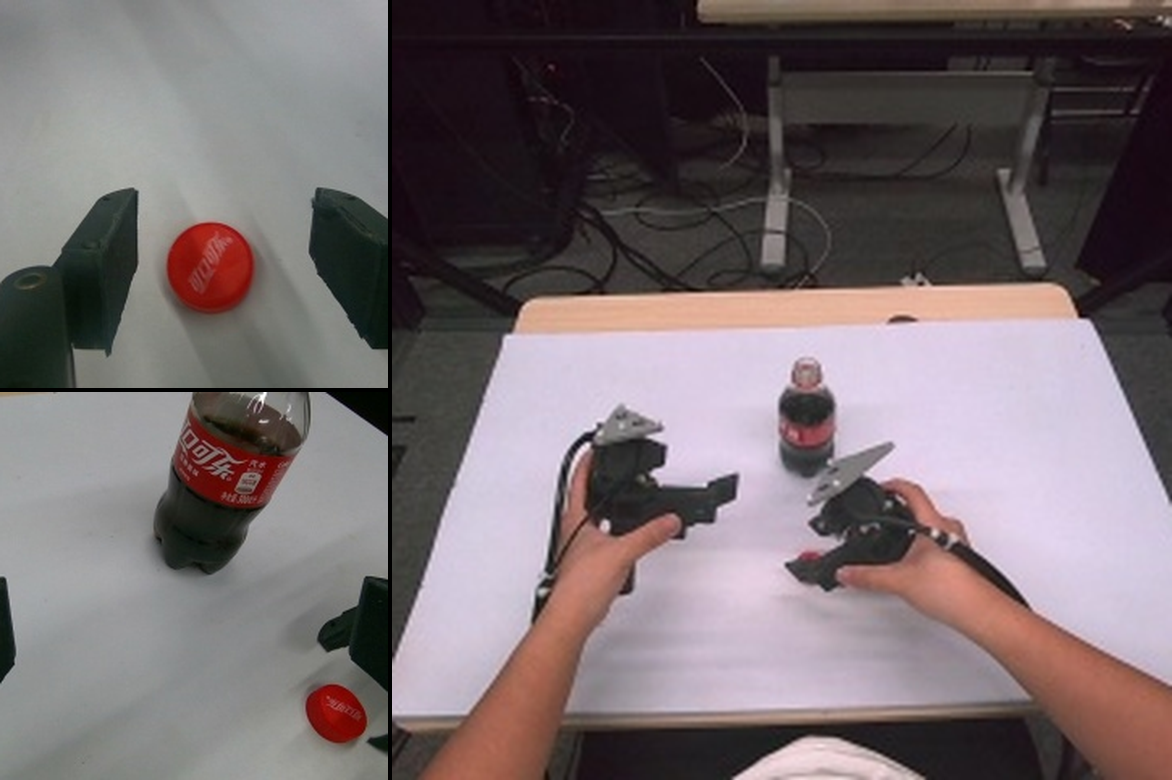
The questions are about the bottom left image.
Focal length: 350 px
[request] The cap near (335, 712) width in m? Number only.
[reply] 0.030
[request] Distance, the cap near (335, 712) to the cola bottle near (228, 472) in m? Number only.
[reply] 0.141
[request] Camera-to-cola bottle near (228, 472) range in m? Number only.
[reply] 0.174
